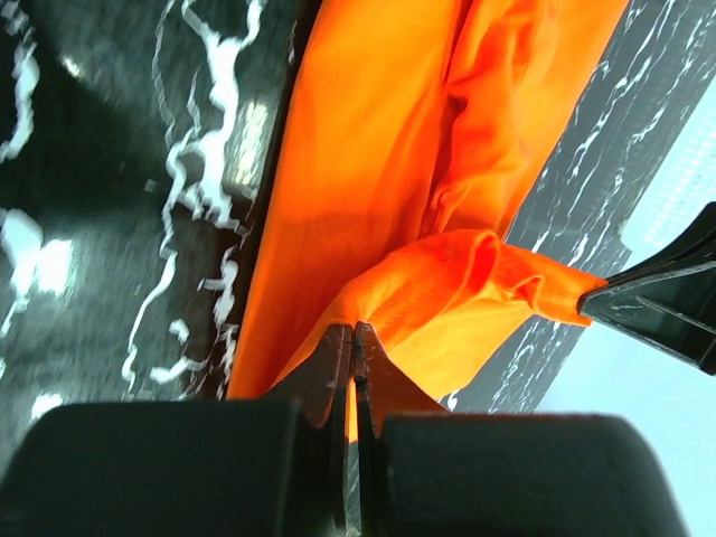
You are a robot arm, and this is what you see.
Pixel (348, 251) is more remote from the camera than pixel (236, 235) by 3.0 cm.
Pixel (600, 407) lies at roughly 78.3 cm from the camera.
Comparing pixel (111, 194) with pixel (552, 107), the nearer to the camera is pixel (111, 194).
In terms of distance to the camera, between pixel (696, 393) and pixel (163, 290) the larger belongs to pixel (696, 393).
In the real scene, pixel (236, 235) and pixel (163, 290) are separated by 3.4 cm, point to point.
